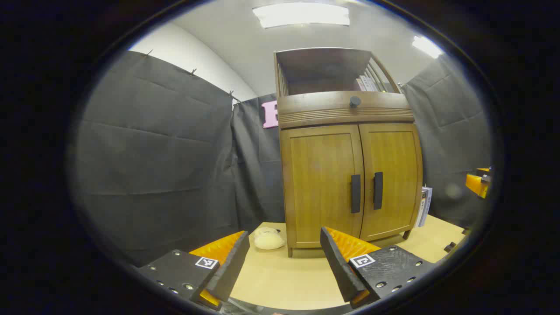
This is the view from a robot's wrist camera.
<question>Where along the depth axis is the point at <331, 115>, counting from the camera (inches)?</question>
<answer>17.0 in.</answer>
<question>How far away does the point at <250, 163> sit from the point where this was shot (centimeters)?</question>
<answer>112.3 cm.</answer>
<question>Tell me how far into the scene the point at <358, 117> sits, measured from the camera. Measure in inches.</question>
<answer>15.8 in.</answer>
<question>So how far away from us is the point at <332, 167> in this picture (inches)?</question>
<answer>16.9 in.</answer>
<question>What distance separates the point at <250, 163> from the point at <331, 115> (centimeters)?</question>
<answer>83.4 cm.</answer>
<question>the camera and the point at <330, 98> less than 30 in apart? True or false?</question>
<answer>True.</answer>
